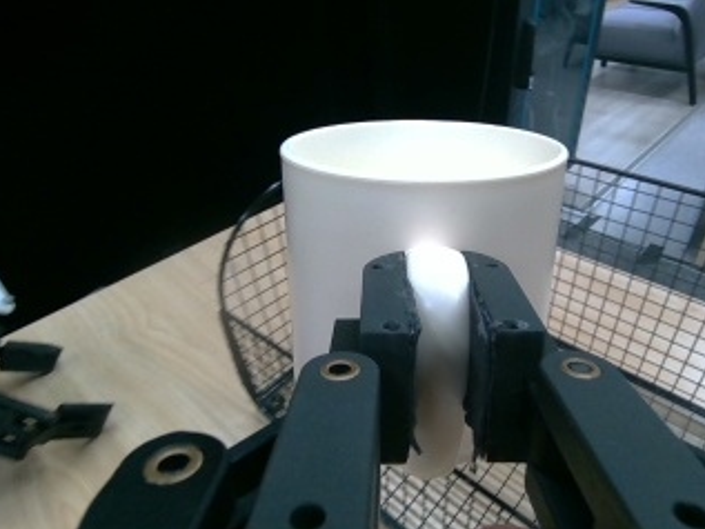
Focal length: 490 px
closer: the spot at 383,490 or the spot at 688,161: spot at 383,490
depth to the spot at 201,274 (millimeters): 524
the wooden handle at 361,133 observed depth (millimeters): no wooden handle in this image
